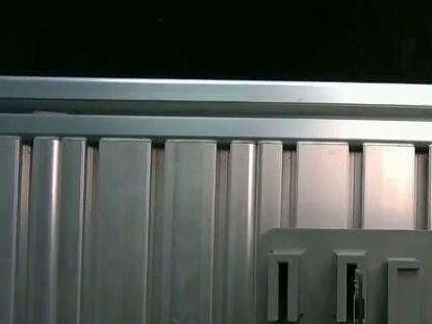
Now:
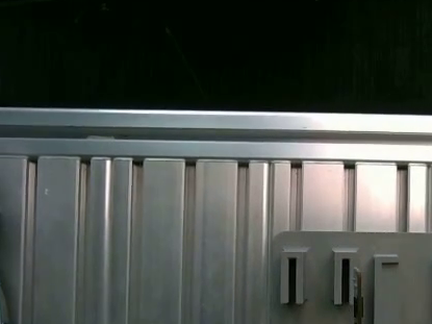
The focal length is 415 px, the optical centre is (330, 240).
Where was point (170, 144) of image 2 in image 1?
[132, 120]
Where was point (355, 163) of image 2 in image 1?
[363, 144]
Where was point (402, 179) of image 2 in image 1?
[421, 165]
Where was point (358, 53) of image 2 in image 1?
[361, 44]
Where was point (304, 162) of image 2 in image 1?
[299, 142]
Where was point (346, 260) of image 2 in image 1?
[351, 266]
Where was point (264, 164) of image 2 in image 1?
[250, 145]
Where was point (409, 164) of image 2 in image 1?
[430, 145]
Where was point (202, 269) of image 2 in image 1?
[172, 276]
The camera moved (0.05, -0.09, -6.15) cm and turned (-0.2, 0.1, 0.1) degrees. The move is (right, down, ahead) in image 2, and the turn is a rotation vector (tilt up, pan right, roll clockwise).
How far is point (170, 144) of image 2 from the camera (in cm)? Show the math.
In image 1: (132, 120)
Lens distortion: small
With the camera's turn undone = (132, 120) rotated by (0.2, -0.1, -0.1) degrees = (131, 119)
Shift in x = 131 - 170 = -39 px
Pixels from centre = 131 - 330 = -199 px
Depth = (focal length * move right - pixels from centre * move ahead) / shift = (415 * 0.05 - (-199) * (-6.15)) / (-39) = (20.75 - 1223.85) / (-39) = -1203.1 / (-39) = 30.8 cm
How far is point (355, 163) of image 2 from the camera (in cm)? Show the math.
In image 1: (363, 144)
Lens distortion: small
With the camera's turn undone = (363, 144) rotated by (0.2, -0.1, -0.1) degrees = (362, 142)
Shift in y = 142 - 163 = -21 px
Pixels from centre = 142 - 240 = -98 px
Depth = (focal length * move down - pixels from centre * move ahead) / shift = (415 * (-0.09) - (-98) * (-6.15)) / (-21) = (-37.35 - 602.7) / (-21) = -640.05 / (-21) = 30.5 cm
